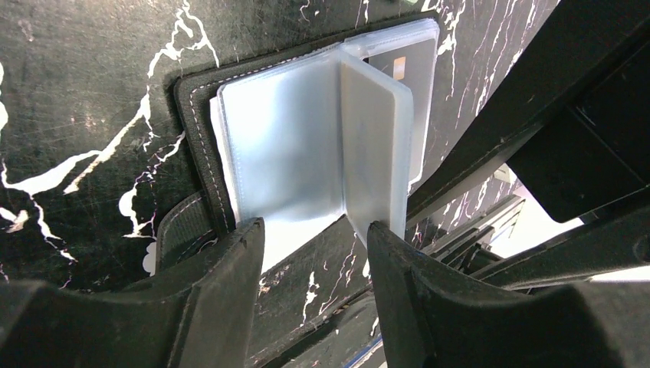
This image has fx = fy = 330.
<question>Ranking point 476,284 and point 176,116 by distance from the camera, which comes out farther? Format: JSON</question>
<answer>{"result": "point 176,116"}</answer>
<question>Need the camera-distance difference: point 259,99 minus point 31,121. Give it in mm. Format: JSON</question>
<answer>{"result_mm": 35}</answer>
<question>What distance separates point 634,254 from the camera, in mm? Format: JSON</question>
<answer>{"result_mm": 97}</answer>
<question>Depth of point 381,321 from the viewer, in mm? Format: JSON</question>
<answer>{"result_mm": 118}</answer>
<question>Looking at this photo, what's the depth of point 316,221, in mm? Format: JSON</question>
<answer>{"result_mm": 173}</answer>
<question>Now find how far point 31,121 is from point 476,284. Give it in mm. Format: JSON</question>
<answer>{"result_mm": 118}</answer>
<question>how far apart point 259,99 and point 634,254
Give it in mm. Format: JSON</question>
<answer>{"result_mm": 128}</answer>
